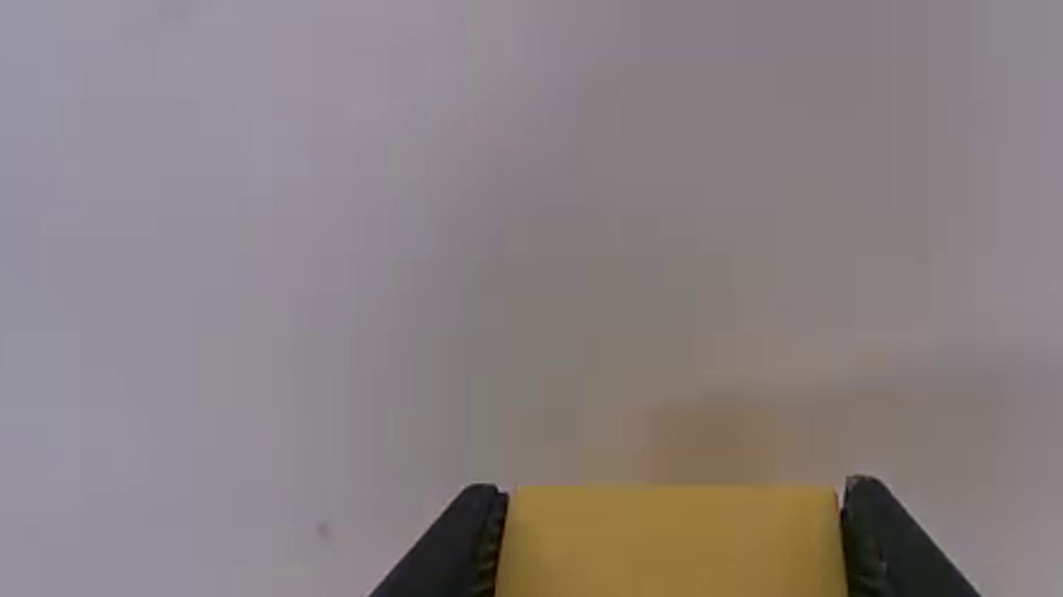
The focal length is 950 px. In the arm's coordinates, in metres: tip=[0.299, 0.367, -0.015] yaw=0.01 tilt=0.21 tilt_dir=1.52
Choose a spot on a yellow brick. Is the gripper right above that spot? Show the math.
Yellow brick: at (667, 586)
Where the gripper would land: (669, 535)
Gap right in the image ~ 0.000 m
Gap up in the image ~ 0.003 m
Image right, in the arm's axes = (cos(yaw), sin(yaw)) = (cos(0.01), sin(0.01)) = (1.000, 0.010)
Image up, in the arm's axes = (-sin(yaw), cos(yaw)) = (-0.010, 1.000)
Move = gap right * image right + gap up * image up = 0.000 * (1.000, 0.010) + 0.003 * (-0.010, 1.000) = (0.000, 0.003) m
Goal = tip + move = (0.299, 0.367) + (0.000, 0.003) = (0.299, 0.370) m
Length of the move = sqrt(0.000**2 + 0.003**2) = 0.003 m
Lined up (within 0.02 m)? 0.003 < 0.02, so yes
